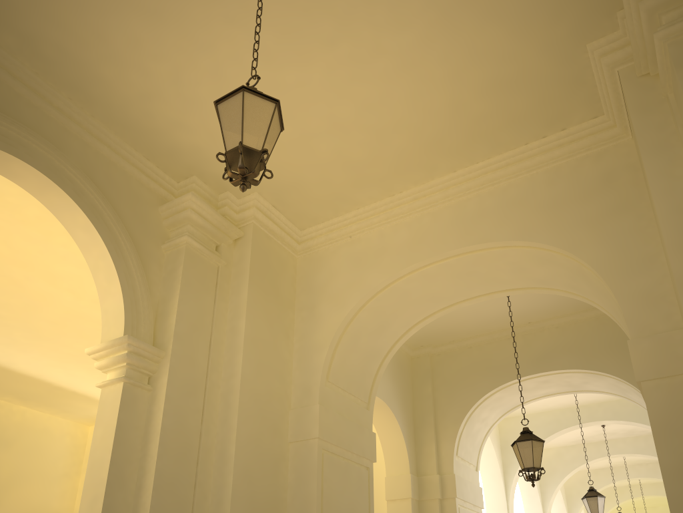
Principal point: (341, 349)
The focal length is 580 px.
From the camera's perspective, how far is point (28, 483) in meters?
15.3

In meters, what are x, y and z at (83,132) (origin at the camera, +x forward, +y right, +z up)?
(6.40, -2.83, 2.38)

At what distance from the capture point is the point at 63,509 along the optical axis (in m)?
16.0

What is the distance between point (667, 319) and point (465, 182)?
292 centimetres

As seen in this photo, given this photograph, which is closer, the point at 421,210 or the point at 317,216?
the point at 421,210

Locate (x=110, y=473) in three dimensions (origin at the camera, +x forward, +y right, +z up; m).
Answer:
(5.71, -2.26, -1.20)

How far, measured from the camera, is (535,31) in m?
5.49

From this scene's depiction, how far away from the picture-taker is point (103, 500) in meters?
5.58

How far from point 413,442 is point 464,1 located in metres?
7.80

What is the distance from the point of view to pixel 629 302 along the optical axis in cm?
572

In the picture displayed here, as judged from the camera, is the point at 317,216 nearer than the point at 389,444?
Yes

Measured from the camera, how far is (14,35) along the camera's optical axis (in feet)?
18.2

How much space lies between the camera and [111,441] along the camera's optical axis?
5.84 m

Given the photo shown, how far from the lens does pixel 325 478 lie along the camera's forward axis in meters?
7.09

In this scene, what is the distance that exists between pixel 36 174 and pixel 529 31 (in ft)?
16.3

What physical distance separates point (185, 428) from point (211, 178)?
3.17 metres

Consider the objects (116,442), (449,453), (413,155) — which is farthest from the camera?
(449,453)

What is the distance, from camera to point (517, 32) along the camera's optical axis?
5504 mm

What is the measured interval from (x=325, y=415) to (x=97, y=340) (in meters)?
6.70

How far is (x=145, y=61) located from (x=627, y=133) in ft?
16.7

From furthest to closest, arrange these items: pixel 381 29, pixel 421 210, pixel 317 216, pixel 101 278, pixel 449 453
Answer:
pixel 449 453, pixel 317 216, pixel 421 210, pixel 101 278, pixel 381 29

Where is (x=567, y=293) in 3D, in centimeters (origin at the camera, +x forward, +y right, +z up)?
(747, 289, 72)
